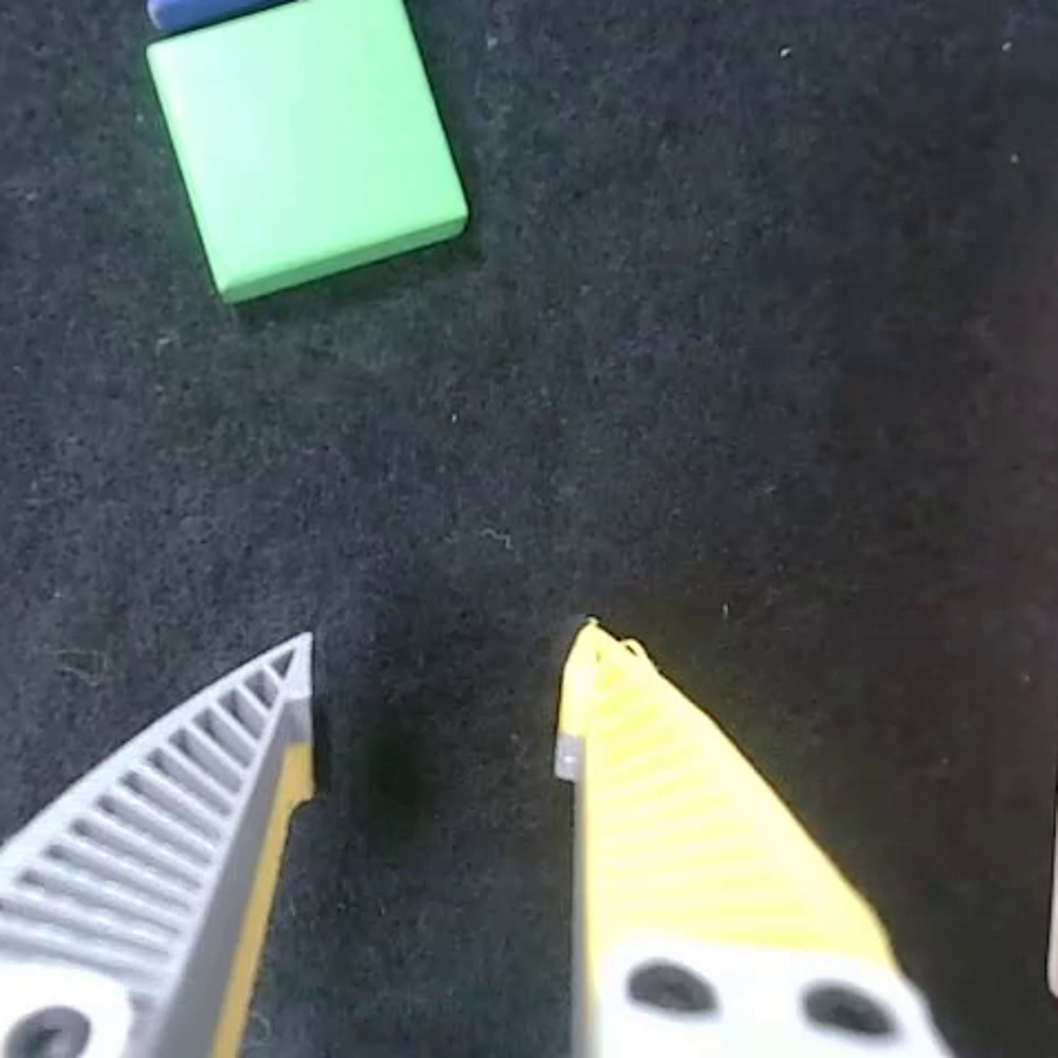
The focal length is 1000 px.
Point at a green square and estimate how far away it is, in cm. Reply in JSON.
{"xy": [304, 143], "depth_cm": 14.8}
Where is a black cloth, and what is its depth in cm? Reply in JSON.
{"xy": [799, 327], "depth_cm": 15.5}
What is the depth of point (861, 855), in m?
0.150
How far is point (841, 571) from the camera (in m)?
0.152
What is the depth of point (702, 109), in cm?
15.8
